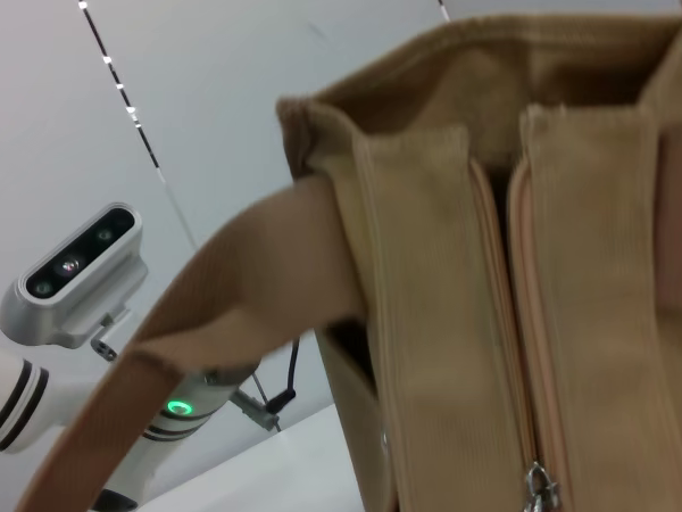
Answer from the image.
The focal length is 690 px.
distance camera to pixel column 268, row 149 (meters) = 0.813
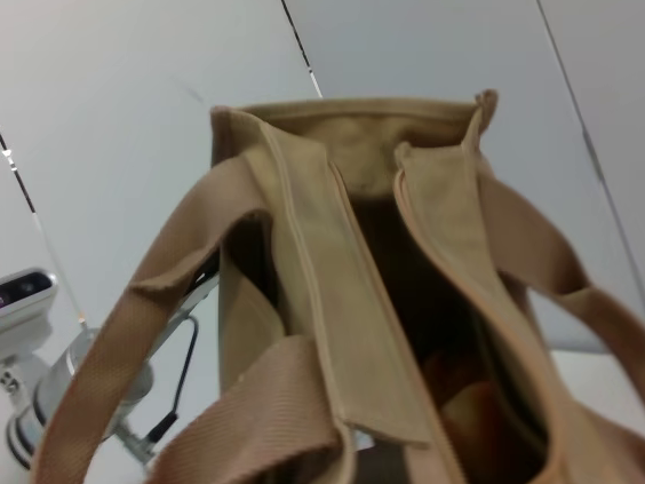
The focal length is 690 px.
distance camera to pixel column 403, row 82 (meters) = 0.837
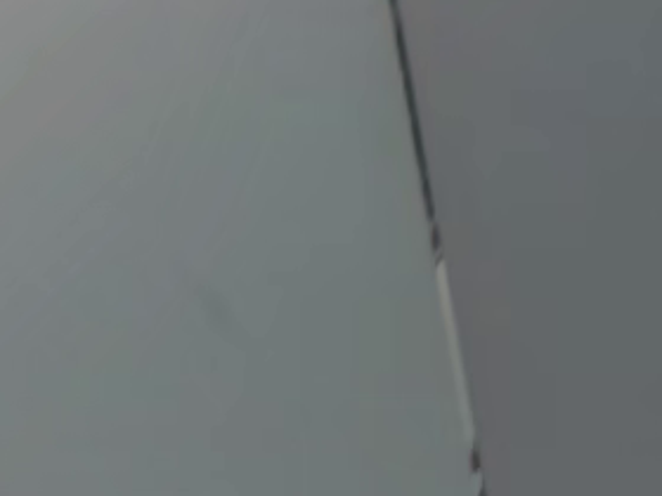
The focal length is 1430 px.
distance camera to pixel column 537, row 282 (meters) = 0.903
